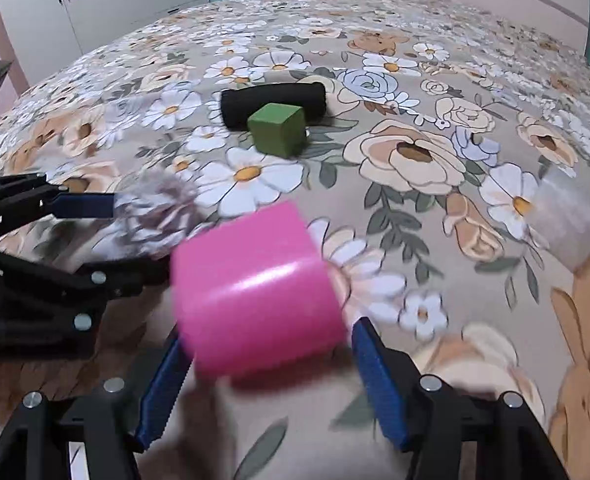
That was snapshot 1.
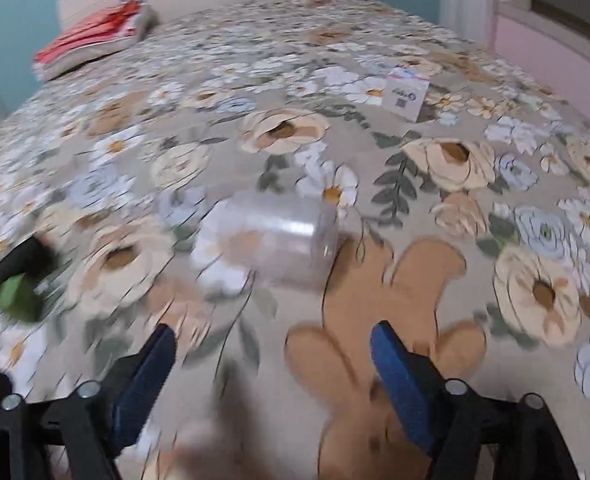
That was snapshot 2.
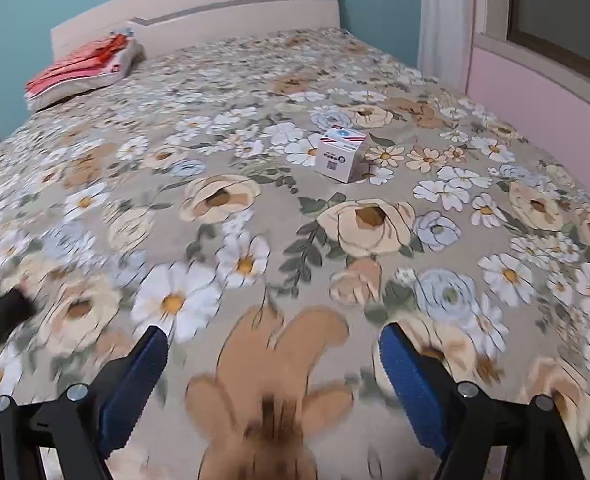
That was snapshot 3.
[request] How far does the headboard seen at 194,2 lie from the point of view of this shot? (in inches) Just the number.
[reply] 48.5
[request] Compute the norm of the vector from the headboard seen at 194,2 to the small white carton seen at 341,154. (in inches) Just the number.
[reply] 65.3
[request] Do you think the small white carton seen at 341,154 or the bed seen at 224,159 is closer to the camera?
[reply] small white carton
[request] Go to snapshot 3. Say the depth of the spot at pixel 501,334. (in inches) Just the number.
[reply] 7.1
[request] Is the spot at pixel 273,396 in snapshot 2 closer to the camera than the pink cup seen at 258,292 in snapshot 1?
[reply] No.
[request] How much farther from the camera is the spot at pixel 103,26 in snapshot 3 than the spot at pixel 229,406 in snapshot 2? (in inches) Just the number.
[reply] 41.3
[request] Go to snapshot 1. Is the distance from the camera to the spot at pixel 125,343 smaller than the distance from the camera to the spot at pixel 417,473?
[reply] No.
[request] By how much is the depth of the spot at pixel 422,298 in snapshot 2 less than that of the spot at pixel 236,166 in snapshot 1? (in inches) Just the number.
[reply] 1.7
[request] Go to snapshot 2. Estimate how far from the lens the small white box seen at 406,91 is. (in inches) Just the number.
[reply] 11.5
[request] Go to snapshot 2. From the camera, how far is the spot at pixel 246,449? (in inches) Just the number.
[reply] 4.5
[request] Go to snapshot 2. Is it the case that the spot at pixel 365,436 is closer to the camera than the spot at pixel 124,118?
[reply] Yes.
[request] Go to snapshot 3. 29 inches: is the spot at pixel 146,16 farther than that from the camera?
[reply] Yes.
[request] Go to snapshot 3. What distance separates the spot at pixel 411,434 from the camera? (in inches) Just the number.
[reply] 5.5
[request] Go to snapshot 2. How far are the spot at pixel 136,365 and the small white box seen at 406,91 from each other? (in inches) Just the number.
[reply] 13.6
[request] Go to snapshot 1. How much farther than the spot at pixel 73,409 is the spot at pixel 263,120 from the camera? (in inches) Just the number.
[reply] 5.4
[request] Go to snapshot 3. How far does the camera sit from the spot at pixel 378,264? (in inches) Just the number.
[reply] 9.4
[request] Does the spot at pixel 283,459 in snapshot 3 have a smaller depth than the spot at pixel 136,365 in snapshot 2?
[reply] No.
